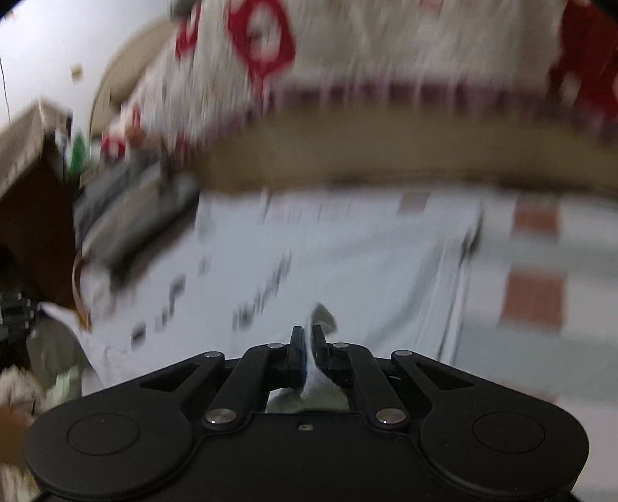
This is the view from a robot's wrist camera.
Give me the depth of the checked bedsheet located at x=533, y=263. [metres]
I'd estimate 0.229 m.

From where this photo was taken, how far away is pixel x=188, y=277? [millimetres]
Roughly 523 mm.

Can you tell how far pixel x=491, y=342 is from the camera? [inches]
Roughly 7.8 in.

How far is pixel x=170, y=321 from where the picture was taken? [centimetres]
43.0 cm, roughly.

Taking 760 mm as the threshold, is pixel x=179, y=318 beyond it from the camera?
No.

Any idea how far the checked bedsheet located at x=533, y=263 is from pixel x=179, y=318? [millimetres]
486 mm

